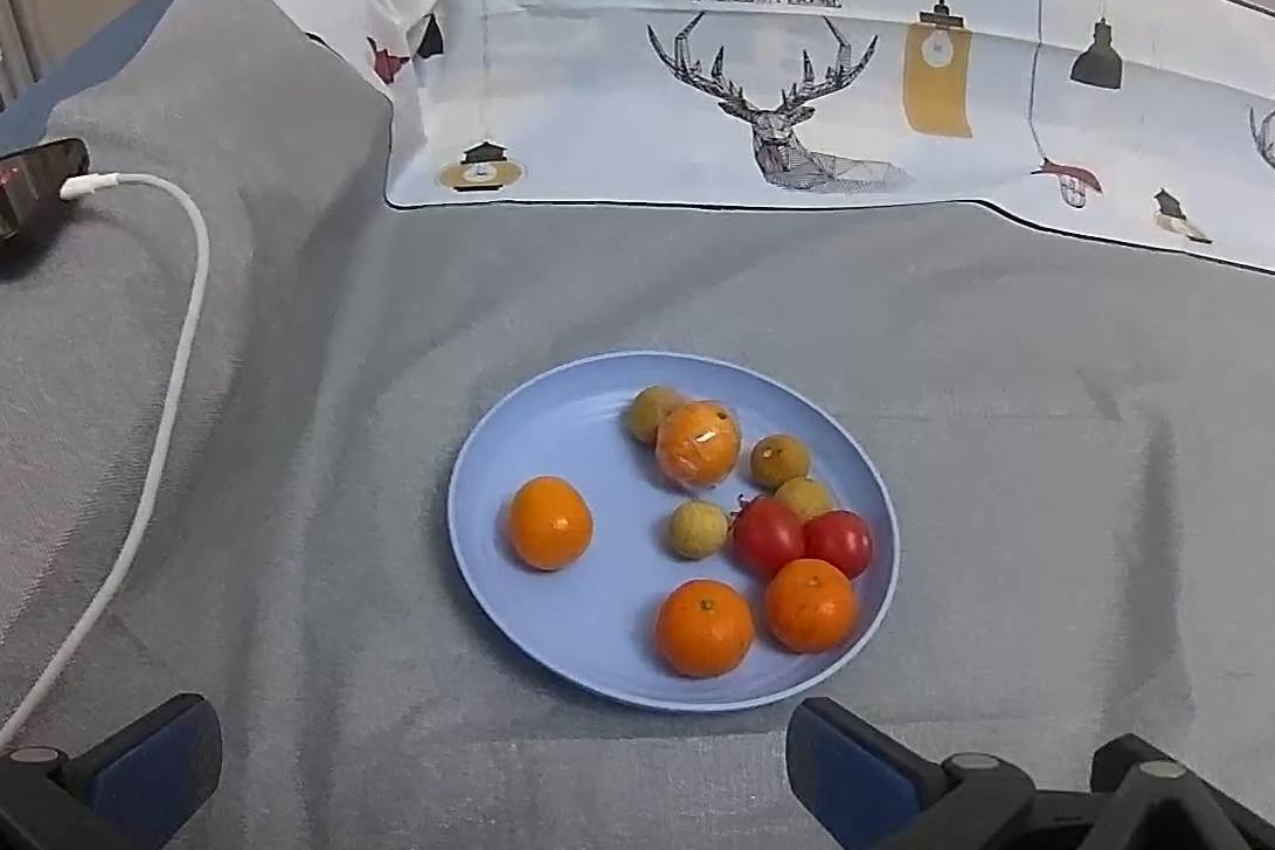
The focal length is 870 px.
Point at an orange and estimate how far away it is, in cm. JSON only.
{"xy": [552, 524], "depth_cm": 35.1}
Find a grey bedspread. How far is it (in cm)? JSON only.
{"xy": [1060, 439], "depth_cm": 41.4}
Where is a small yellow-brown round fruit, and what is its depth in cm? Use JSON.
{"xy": [650, 414], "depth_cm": 40.1}
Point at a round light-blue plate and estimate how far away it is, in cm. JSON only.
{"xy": [499, 462], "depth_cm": 39.5}
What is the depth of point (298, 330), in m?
0.40
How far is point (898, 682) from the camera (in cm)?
33.0
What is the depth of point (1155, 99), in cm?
56.6
